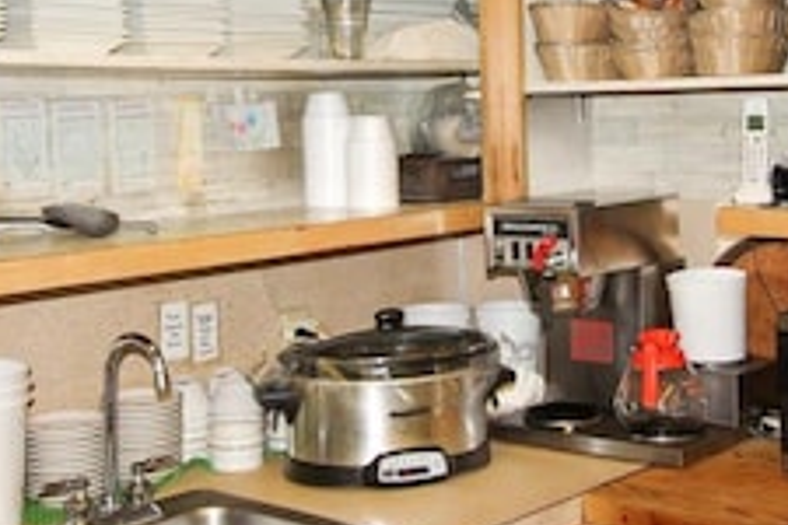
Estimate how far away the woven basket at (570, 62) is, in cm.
263.1
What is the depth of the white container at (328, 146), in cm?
252.5
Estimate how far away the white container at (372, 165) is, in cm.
251.0
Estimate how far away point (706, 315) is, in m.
2.496
